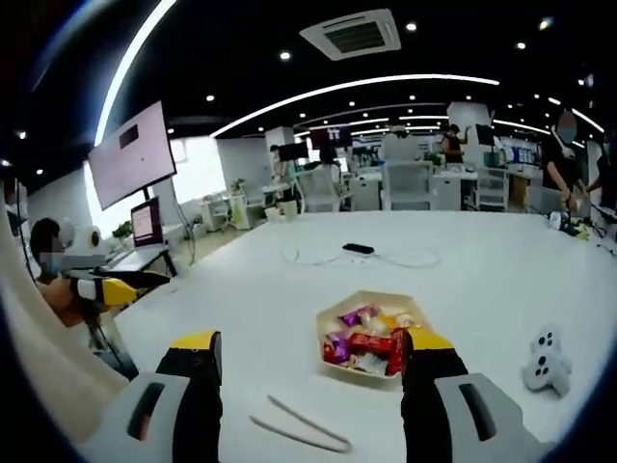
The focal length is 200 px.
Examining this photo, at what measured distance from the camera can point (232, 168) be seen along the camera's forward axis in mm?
5313

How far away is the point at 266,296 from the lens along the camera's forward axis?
51.6cm

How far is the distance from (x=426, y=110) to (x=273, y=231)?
5.91 m

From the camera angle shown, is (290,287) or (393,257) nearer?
(290,287)

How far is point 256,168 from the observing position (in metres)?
6.08

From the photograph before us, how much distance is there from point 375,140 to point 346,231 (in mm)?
5056

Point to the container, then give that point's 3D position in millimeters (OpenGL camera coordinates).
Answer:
[333, 323], at (41, -168, -376)

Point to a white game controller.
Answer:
(543, 359)

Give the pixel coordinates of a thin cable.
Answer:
(406, 265)

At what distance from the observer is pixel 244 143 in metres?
5.58

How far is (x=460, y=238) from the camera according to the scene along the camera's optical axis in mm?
605

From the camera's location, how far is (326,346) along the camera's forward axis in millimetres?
300

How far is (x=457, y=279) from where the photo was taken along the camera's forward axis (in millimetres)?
416

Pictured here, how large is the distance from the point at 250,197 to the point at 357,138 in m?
3.46

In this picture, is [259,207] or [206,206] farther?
[206,206]

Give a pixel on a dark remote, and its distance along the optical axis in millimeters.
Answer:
(358, 249), 666 millimeters

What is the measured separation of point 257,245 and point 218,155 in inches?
206.49

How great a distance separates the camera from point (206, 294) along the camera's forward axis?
0.56 m

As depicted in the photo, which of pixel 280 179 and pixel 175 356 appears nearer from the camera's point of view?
pixel 175 356

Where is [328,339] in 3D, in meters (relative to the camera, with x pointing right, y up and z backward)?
(0.028, -0.176, -0.327)

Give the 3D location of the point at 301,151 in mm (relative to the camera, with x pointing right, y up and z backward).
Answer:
(-219, 1762, -3892)
